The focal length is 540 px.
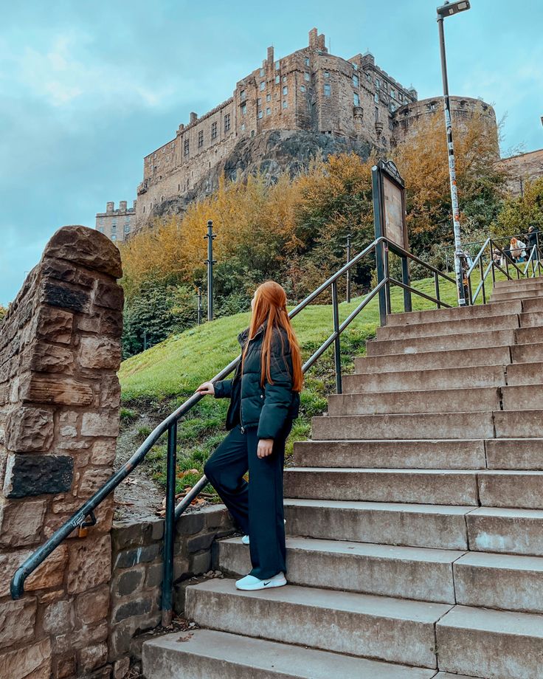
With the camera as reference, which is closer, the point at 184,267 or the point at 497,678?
the point at 497,678

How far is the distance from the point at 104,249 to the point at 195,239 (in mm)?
24346

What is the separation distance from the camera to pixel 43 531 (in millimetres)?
2660

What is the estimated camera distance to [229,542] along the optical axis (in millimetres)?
3340

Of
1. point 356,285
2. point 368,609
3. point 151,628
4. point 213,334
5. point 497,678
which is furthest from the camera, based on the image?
point 356,285

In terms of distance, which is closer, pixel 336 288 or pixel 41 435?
pixel 41 435

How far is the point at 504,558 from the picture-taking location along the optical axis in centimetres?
265

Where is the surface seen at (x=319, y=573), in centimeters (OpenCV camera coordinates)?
(26, 128, 295)

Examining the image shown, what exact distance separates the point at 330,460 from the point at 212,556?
3.59 feet

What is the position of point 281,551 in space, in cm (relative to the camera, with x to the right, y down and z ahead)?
(6, 118, 299)

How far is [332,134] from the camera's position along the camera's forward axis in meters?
49.6

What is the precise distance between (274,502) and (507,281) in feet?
24.7

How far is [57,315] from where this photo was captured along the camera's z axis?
283 centimetres

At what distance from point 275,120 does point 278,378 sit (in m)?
52.5

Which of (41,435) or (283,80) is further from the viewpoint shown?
(283,80)

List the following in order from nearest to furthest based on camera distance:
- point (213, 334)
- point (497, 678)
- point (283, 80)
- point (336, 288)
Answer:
point (497, 678) → point (336, 288) → point (213, 334) → point (283, 80)

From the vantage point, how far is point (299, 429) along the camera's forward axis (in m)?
5.24

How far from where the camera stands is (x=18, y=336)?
306cm

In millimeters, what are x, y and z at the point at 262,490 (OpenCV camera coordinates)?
(-50, 824, 2934)

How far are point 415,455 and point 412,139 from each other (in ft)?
101

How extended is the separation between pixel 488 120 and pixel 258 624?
123ft

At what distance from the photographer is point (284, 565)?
2.98 meters

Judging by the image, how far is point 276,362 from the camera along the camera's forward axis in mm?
2914
